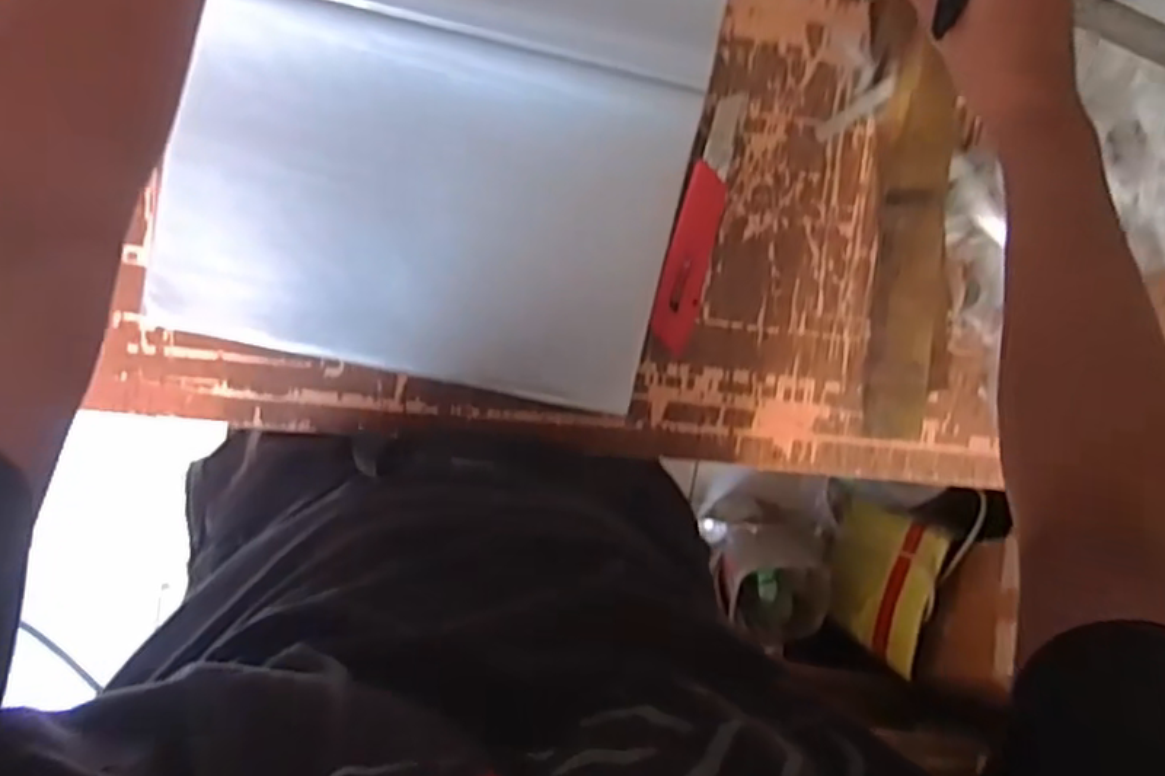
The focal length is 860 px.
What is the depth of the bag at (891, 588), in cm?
139.0
